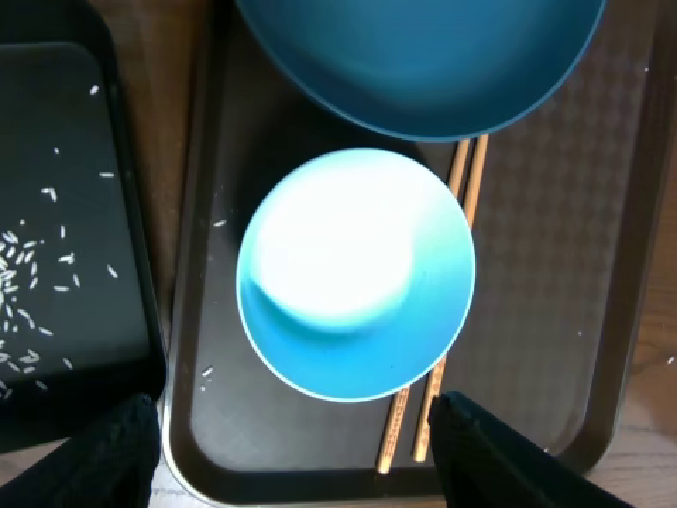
Q: Moving forward 20 cm along where it's aimed, does the hand stay short of the black tray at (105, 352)? Answer in JSON.
A: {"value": false}
Q: The light blue bowl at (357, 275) closer than 31 cm to the fingertips? Answer in JSON.
A: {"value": true}
Q: What lateral correction lines the TCP up with the black tray? I need it in centimeters. Round it. Answer in JSON. Use signs: + is right.
A: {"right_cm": -9}
